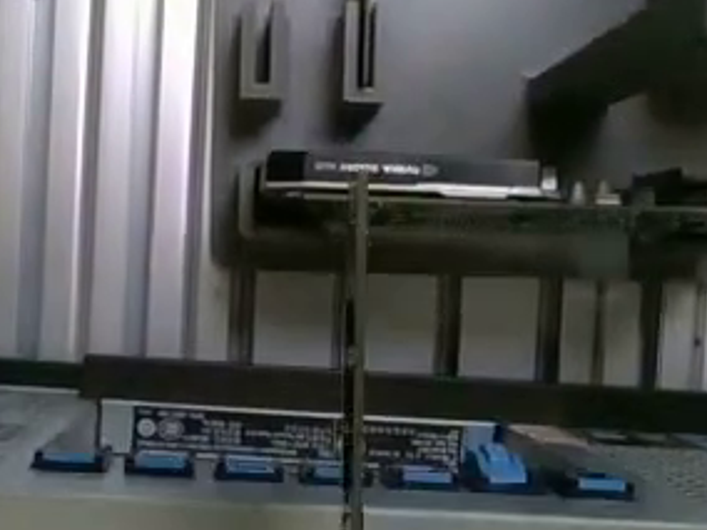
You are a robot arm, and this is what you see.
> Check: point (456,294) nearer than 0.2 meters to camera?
no
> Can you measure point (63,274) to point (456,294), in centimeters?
14.9 centimeters
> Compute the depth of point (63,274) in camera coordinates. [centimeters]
35.7 centimeters
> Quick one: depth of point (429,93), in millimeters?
372 millimeters
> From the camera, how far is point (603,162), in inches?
15.1 inches
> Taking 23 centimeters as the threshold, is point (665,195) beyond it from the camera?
yes
